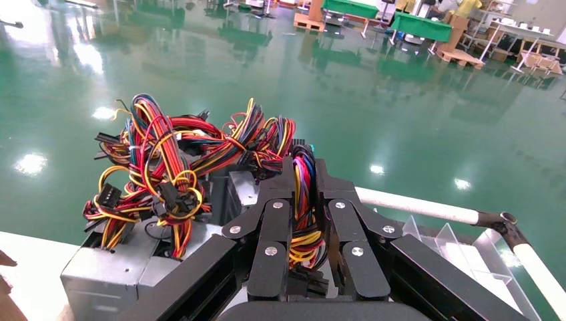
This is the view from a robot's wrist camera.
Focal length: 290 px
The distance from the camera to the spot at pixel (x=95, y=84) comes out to 7.9 ft.
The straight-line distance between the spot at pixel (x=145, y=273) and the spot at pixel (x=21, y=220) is 5.1 ft.
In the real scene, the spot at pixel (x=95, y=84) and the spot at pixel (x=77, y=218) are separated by 4.8 ft, point to point.
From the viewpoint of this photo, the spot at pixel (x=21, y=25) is 10.0 ft away.
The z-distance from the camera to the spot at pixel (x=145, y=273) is 0.9 ft.
